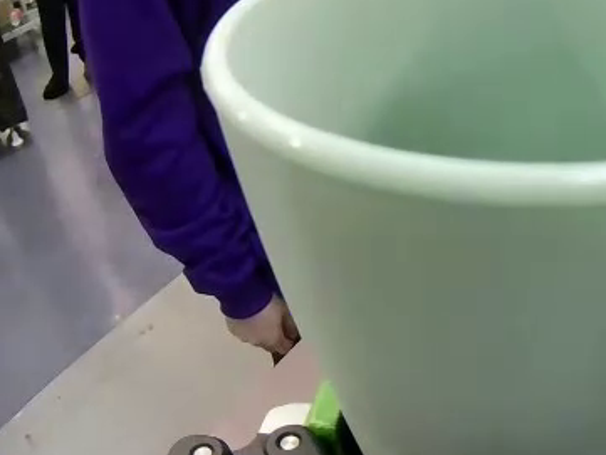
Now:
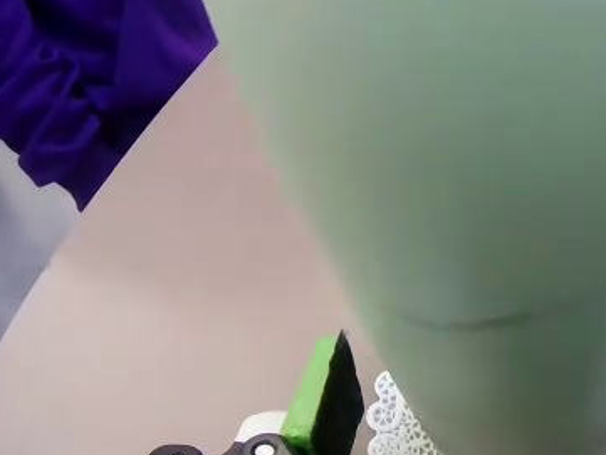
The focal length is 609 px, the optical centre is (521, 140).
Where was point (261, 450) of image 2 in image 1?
on the gripper
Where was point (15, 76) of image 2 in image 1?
[195, 222]
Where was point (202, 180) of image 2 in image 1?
hidden
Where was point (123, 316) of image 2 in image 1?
out of view
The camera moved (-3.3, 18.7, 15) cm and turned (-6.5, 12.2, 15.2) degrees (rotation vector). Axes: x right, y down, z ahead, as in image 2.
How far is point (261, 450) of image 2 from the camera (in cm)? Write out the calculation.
Match in image 1: it moves with the camera, so can't triangulate
Depth ≈ 8.9 cm
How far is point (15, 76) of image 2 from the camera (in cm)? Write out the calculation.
Match in image 1: (195, 222)
Lens distortion: too large to triangulate
Depth ≈ 37.8 cm
